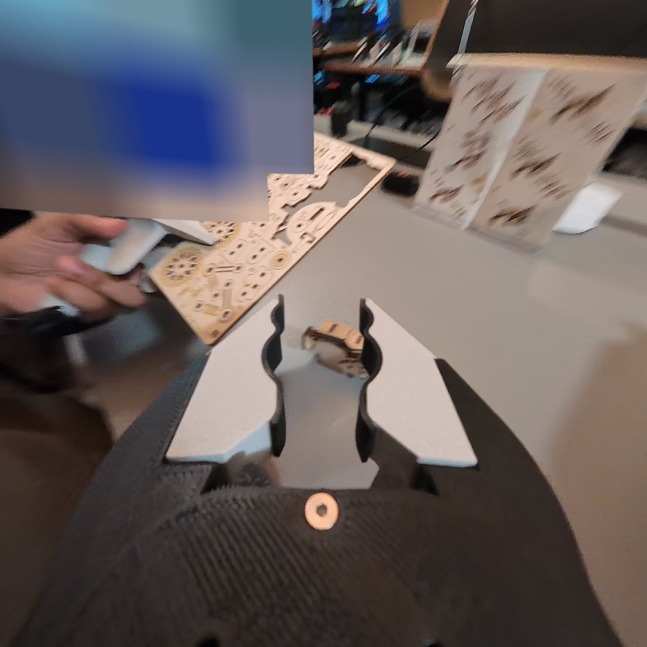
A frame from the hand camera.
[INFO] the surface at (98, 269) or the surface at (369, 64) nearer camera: the surface at (98, 269)
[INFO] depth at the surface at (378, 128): 72 centimeters
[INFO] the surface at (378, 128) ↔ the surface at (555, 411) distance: 78 centimeters
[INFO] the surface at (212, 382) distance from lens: 8 centimeters
